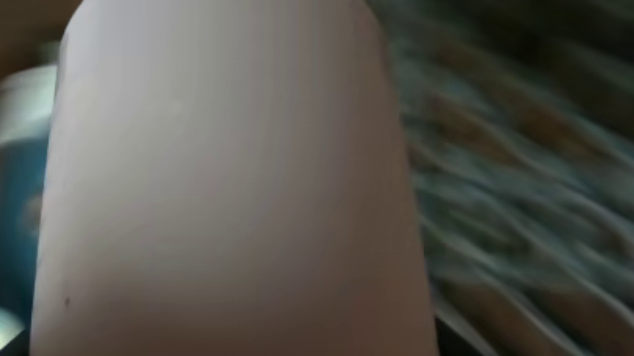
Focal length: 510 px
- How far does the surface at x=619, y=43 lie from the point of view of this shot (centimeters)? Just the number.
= 36.0
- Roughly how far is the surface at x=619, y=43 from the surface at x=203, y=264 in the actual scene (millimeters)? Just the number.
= 378
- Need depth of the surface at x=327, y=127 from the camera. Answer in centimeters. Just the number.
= 7.4
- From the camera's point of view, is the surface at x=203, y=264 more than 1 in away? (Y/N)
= Y
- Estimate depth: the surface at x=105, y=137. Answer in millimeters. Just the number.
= 68
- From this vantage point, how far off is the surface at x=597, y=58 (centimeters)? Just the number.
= 36.2
